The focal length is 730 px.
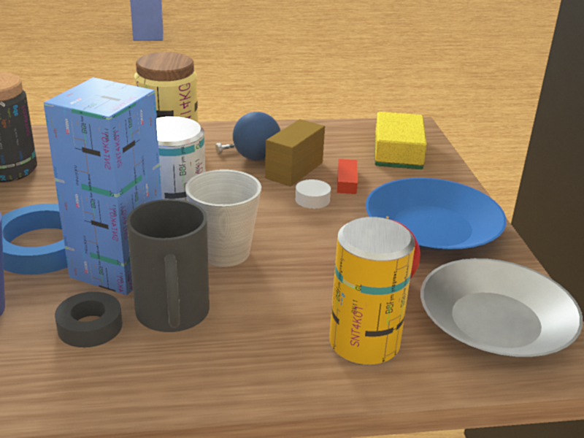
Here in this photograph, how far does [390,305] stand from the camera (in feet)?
2.042

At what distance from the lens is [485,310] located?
728 mm

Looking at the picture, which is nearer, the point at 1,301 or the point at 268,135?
the point at 1,301

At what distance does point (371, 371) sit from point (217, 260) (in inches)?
8.56

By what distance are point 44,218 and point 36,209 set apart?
1.4 cm

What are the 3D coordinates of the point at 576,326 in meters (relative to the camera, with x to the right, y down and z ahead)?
(0.267, 0.101, 0.683)

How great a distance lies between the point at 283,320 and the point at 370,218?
142 mm

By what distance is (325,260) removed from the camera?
0.801m

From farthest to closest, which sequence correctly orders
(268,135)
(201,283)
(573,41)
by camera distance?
(573,41) > (268,135) > (201,283)

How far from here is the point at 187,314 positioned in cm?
68.5

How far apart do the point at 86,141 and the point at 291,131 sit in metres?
0.355

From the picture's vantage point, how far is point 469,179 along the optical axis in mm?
978

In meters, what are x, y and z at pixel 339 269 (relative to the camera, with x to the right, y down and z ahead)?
(0.041, 0.043, 0.624)

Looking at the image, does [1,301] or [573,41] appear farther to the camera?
[573,41]

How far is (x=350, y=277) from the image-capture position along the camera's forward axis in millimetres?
614

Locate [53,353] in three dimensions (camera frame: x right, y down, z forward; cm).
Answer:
(-21.5, 12.2, 65.8)

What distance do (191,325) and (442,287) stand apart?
256 millimetres

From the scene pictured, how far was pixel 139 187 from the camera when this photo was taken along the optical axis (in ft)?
2.317

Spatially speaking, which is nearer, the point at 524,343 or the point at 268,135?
the point at 524,343

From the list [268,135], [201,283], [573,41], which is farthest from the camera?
[573,41]

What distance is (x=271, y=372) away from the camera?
0.647 meters

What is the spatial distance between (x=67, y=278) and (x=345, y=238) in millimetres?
315

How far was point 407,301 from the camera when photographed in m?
0.744
